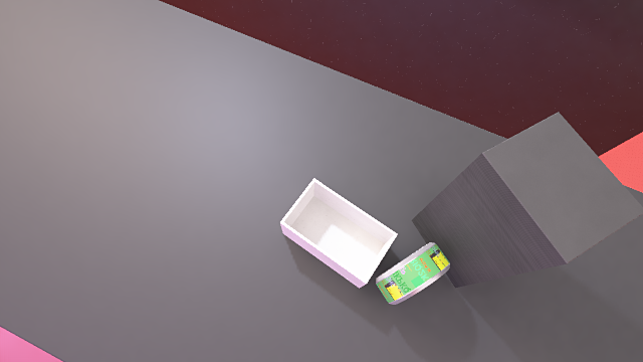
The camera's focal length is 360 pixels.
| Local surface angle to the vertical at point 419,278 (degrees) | 78 degrees |
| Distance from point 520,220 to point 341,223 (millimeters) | 237 millimetres |
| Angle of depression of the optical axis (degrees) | 69 degrees |
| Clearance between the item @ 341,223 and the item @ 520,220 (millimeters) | 46 millimetres |
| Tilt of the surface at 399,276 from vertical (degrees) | 55 degrees |
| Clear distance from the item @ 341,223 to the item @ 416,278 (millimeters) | 8 millimetres |
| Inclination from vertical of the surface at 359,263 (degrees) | 90 degrees |
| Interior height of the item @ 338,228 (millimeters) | 55 millimetres |
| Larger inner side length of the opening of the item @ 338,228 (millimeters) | 115 millimetres |
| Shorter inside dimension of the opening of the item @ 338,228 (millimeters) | 63 millimetres |
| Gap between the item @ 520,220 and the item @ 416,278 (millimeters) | 8 millimetres |
